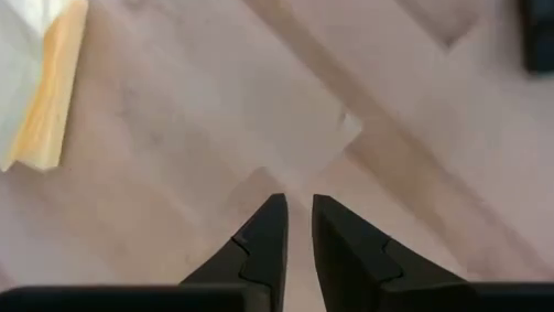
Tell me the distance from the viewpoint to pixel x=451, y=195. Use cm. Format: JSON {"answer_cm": 15.3}
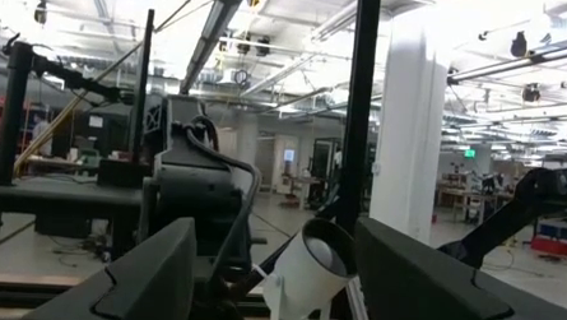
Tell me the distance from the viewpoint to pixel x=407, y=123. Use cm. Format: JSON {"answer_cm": 406.2}
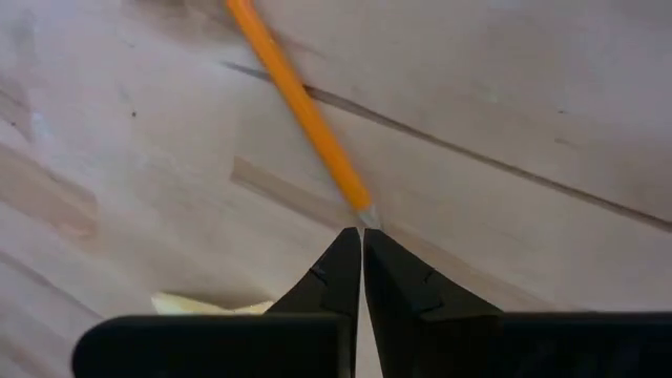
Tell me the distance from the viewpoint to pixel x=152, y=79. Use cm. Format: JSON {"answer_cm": 14.2}
